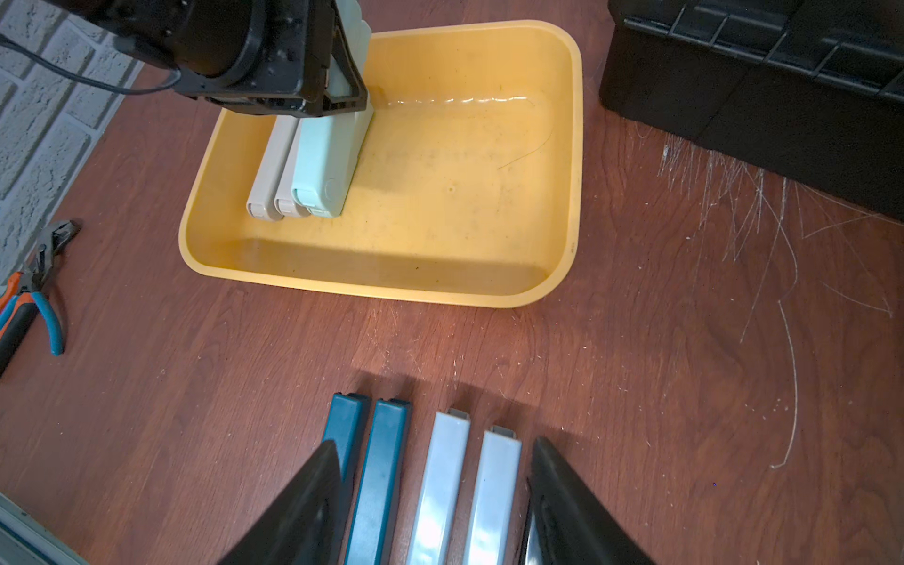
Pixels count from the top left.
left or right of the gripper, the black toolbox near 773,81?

Right.

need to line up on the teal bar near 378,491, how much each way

Left 0.047 m, then down 0.152 m.

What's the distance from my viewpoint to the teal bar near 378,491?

0.238 m.

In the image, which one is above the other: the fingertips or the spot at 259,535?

The fingertips.

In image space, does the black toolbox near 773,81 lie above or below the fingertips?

Above.

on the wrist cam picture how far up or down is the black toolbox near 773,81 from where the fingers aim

Up 0.104 m.

